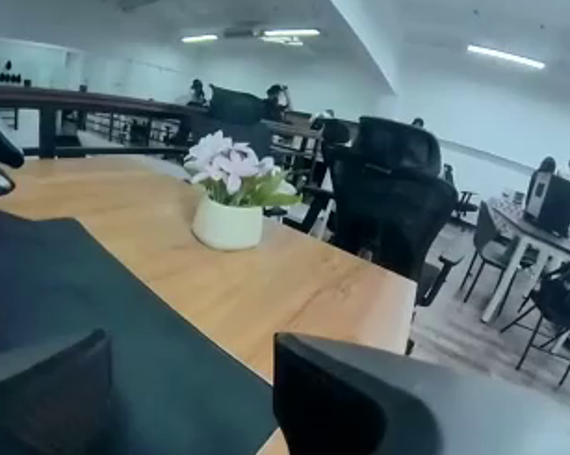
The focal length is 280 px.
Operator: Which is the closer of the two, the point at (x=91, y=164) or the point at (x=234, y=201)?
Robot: The point at (x=234, y=201).
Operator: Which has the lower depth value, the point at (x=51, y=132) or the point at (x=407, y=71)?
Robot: The point at (x=51, y=132).
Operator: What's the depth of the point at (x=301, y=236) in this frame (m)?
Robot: About 0.650m.
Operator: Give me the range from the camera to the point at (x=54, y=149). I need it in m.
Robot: About 0.762m.
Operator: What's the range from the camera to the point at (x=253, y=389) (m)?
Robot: About 0.246m.
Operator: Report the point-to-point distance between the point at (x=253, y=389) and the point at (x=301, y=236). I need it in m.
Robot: About 0.427m.
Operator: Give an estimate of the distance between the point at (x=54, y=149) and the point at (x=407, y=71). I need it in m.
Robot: About 5.685m.
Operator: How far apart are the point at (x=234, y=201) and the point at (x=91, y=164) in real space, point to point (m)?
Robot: About 0.603m.
